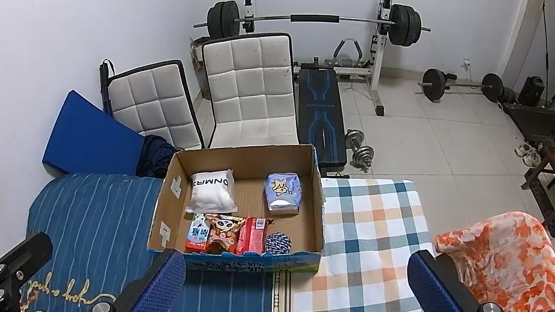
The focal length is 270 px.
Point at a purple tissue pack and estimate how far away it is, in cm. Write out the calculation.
Location: (282, 192)
Endpoints: (282, 173), (283, 215)
Span in the image = sqrt((283 - 282)**2 + (215 - 173)**2) = 42 px
Physical span ~ 10.2 cm
Depth = focal length * physical span / span in the image = 270 * 10.2 / 42 = 65.6 cm
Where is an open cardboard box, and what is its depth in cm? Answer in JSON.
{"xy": [317, 197], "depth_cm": 55.8}
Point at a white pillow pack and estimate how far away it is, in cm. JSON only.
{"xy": [212, 189], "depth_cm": 59.3}
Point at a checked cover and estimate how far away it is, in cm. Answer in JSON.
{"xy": [367, 228], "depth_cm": 59.3}
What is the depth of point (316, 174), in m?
0.57
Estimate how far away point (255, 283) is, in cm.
52.0
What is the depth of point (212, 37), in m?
1.65
